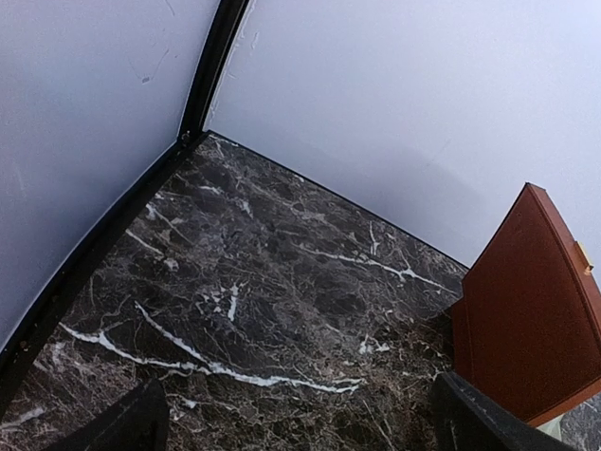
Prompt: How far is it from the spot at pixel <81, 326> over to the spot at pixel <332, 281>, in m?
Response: around 0.273 m

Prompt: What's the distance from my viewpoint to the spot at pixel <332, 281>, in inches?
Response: around 15.0 in

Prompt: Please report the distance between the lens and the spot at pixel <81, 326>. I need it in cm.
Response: around 21.8 cm

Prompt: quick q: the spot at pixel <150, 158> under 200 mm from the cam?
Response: no

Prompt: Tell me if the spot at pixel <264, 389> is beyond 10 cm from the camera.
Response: yes

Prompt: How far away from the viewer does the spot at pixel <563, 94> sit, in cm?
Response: around 34.7 cm

